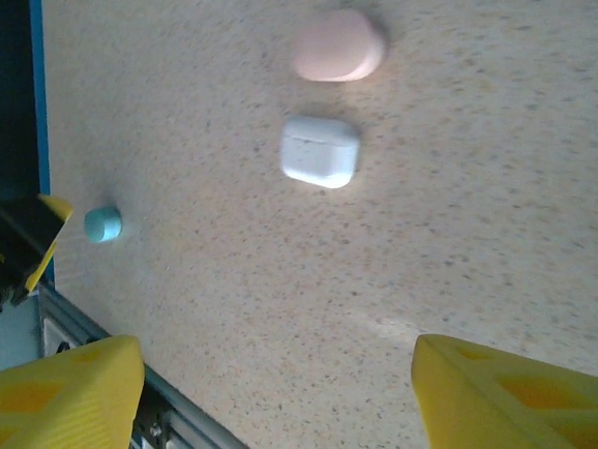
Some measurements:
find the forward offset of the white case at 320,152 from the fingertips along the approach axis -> 18.4 cm
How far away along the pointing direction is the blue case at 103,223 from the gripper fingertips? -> 35.3 cm
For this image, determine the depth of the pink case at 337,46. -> 24.1 cm
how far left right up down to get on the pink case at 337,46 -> 3.8 cm right / 5.1 cm up
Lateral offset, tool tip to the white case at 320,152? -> 3.0 cm right
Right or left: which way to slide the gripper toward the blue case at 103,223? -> Left
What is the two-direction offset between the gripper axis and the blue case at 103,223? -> 20.2 cm left / 16.1 cm down
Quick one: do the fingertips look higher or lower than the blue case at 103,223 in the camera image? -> Lower
